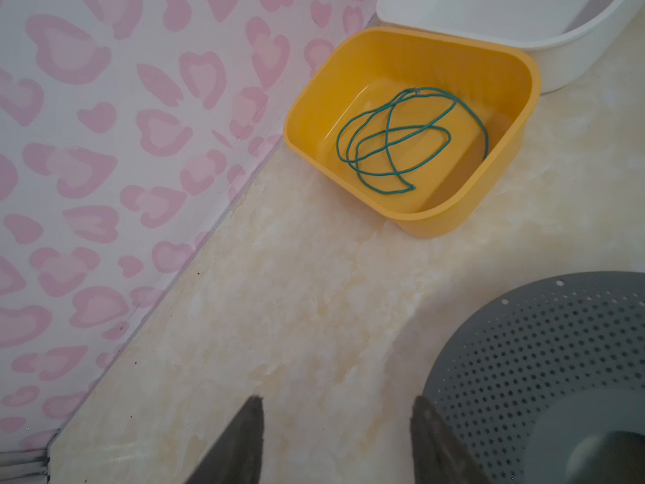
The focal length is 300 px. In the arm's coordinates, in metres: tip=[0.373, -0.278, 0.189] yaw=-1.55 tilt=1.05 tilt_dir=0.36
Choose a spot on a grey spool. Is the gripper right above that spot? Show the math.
Grey spool: at (588, 354)
Where the gripper would land: (444, 413)
Offset right in the image ≈ 0.090 m
Offset up in the image ≈ 0.025 m
Image right, in the arm's axes = (cos(yaw), sin(yaw)) = (cos(-1.55), sin(-1.55)) = (0.021, -1.000)
Image up, in the arm's axes = (-sin(yaw), cos(yaw)) = (1.000, 0.021)
Move = offset right · image right + offset up · image up = 0.090 · (0.021, -1.000) + 0.025 · (1.000, 0.021) = (0.027, -0.089) m
Goal = tip + move = (0.373, -0.278) + (0.027, -0.089) = (0.400, -0.367) m
Length of the move = √(0.027² + (-0.089)²) = 0.093 m
Lined up (within 0.02 m)? 0.093 ≥ 0.02, so no
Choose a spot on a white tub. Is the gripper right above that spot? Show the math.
White tub: at (562, 19)
Where the gripper would land: (444, 413)
Offset right in the image ≈ 0.176 m
Offset up in the image ≈ 0.327 m
Image right, in the arm's axes = (cos(yaw), sin(yaw)) = (cos(-1.55), sin(-1.55)) = (0.021, -1.000)
Image up, in the arm's axes = (-sin(yaw), cos(yaw)) = (1.000, 0.021)
Move = offset right · image right + offset up · image up = 0.176 · (0.021, -1.000) + 0.327 · (1.000, 0.021) = (0.331, -0.169) m
Goal = tip + move = (0.373, -0.278) + (0.331, -0.169) = (0.704, -0.447) m
Length of the move = √(0.331² + (-0.169)²) = 0.372 m
Lined up (within 0.02 m)? 0.372 ≥ 0.02, so no
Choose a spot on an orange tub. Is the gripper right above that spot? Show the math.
Orange tub: at (388, 59)
Where the gripper would land: (444, 413)
Offset right in the image ≈ 0.005 m (measured in the arm's xy plane; from this camera angle, the point appears left of the landing spot)
Offset up in the image ≈ 0.350 m
Image right, in the arm's axes = (cos(yaw), sin(yaw)) = (cos(-1.55), sin(-1.55)) = (0.021, -1.000)
Image up, in the arm's axes = (-sin(yaw), cos(yaw)) = (1.000, 0.021)
Move = offset right · image right + offset up · image up = 0.005 · (0.021, -1.000) + 0.350 · (1.000, 0.021) = (0.350, 0.002) m
Goal = tip + move = (0.373, -0.278) + (0.350, 0.002) = (0.723, -0.276) m
Length of the move = √(0.350² + 0.002²) = 0.350 m
Lined up (within 0.02 m)? 0.350 ≥ 0.02, so no
